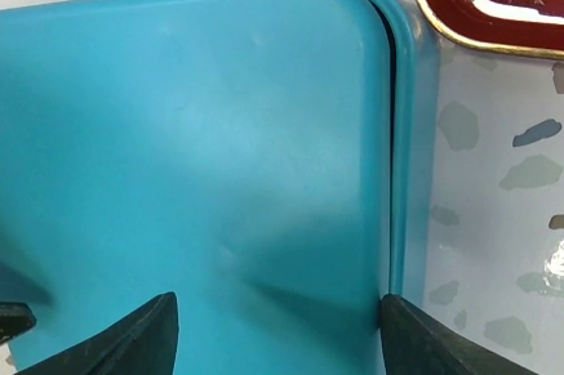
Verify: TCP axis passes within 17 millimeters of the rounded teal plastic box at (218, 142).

No.

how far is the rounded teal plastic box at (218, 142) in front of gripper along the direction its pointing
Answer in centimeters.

Approx. 3.5 centimeters.

